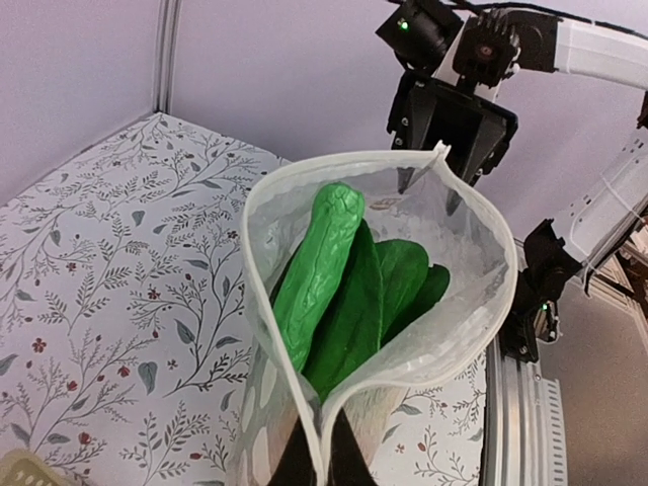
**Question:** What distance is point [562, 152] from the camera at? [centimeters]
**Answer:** 52.0 centimeters.

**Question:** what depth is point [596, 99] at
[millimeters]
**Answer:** 440 millimeters.

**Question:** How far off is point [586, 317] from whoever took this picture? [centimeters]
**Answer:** 53.5 centimeters.

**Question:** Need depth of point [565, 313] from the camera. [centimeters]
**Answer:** 52.3 centimeters.

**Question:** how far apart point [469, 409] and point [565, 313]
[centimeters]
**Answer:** 34.0 centimeters.

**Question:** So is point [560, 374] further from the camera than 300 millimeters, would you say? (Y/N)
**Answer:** Y.

